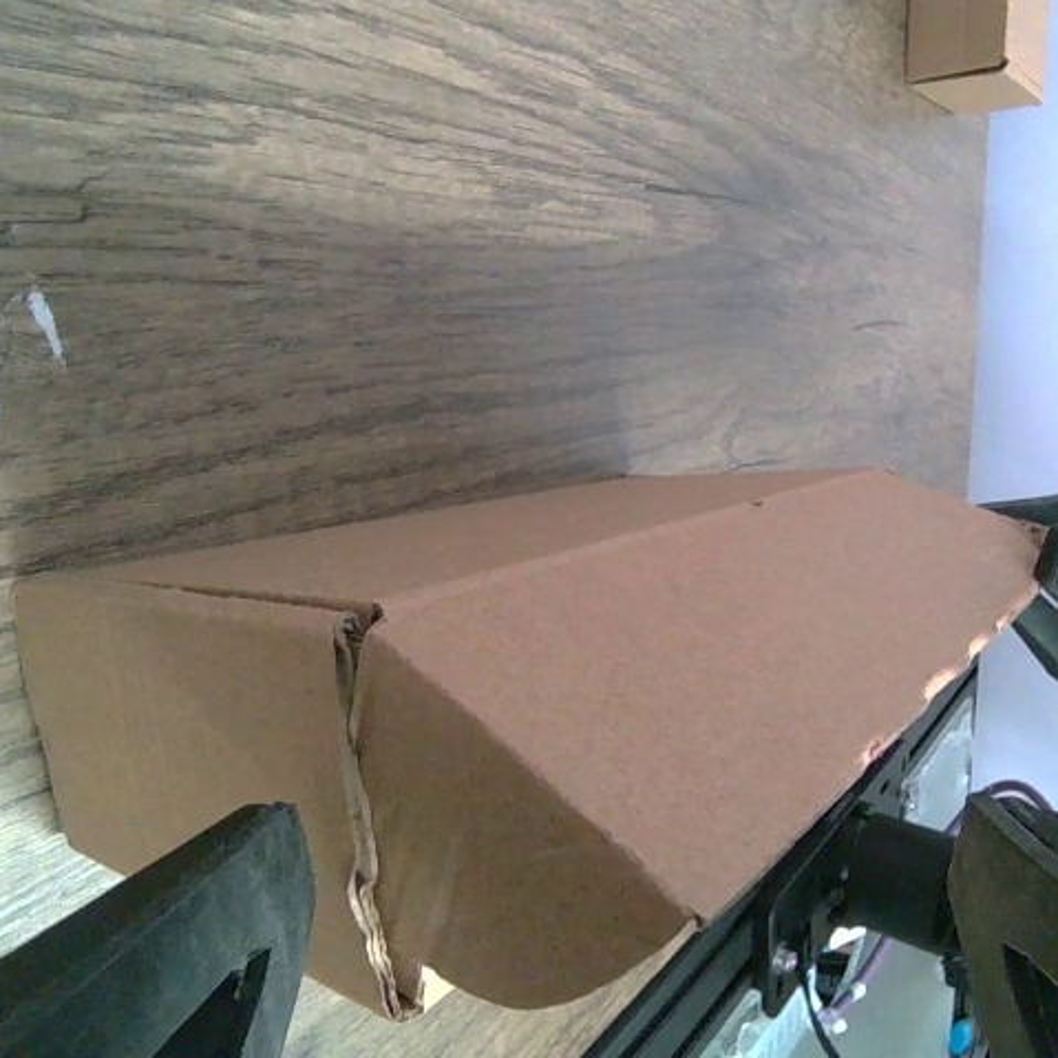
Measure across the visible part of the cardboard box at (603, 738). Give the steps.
Physical span ~ 15.4 cm
Edges: (66, 828), (946, 682)
Span in pixels = sqrt((946 - 66)**2 + (828 - 682)**2) = 892 px
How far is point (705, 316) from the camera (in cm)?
32.4
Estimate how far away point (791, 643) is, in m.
0.13
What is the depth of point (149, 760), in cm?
13.3
